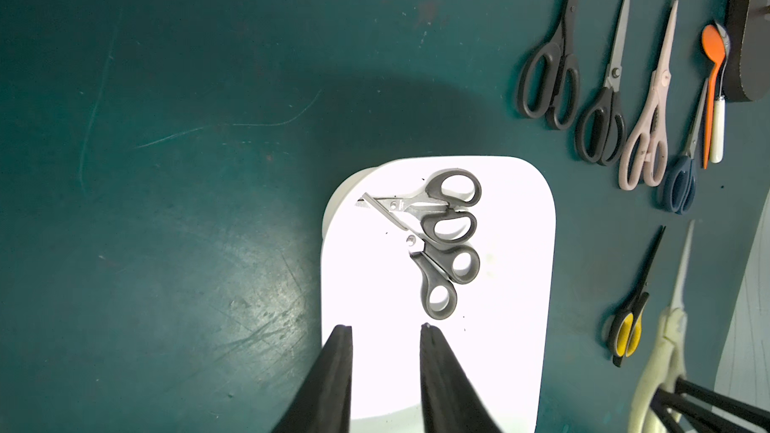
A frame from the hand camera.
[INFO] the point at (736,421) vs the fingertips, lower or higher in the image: lower
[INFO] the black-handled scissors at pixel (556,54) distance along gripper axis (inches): 8.2
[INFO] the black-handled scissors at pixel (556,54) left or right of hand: right
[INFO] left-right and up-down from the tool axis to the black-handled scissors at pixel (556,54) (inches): right: 5.8 and up: 2.8
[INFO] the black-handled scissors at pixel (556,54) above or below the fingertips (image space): above
